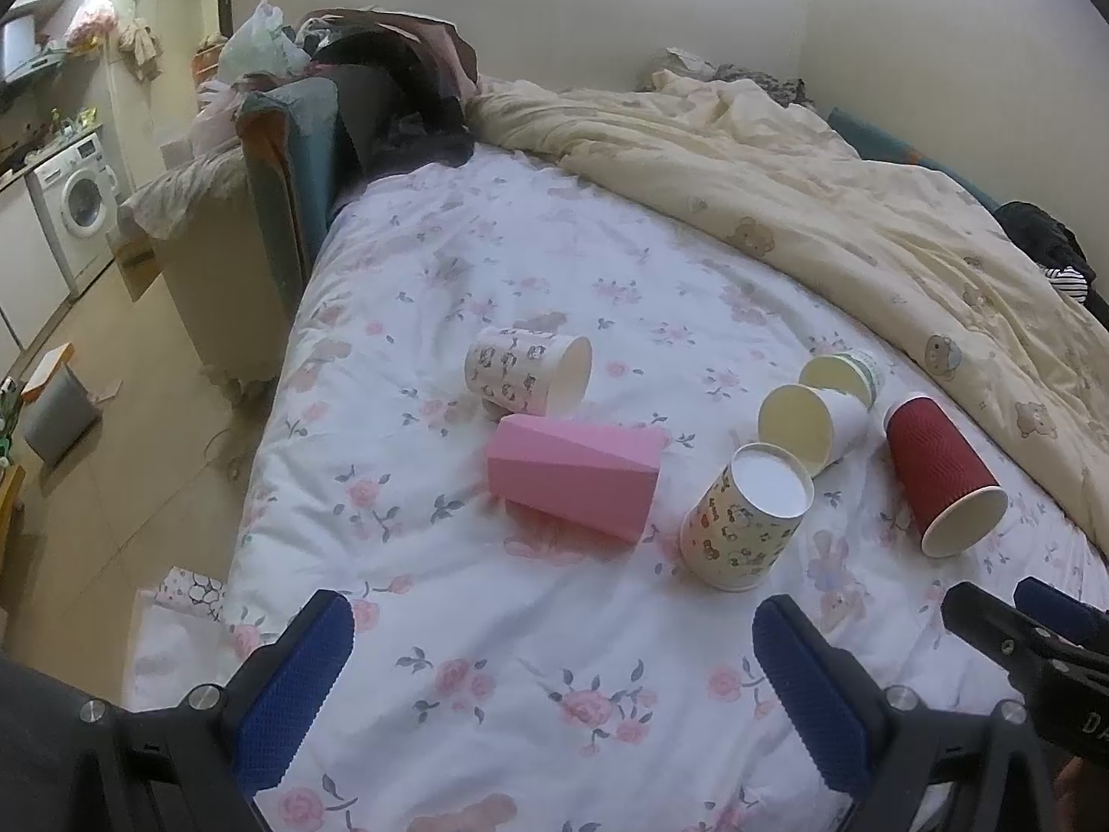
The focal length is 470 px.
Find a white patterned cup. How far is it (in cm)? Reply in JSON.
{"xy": [530, 373], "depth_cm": 29.4}
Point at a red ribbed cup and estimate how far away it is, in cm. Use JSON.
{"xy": [944, 476], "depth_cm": 26.3}
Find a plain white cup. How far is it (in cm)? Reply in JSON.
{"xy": [813, 426], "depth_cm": 29.5}
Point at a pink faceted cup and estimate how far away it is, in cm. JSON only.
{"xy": [572, 476], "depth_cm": 25.5}
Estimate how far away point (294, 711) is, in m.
0.072
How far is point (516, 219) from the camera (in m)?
0.543
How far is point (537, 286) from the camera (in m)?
0.455
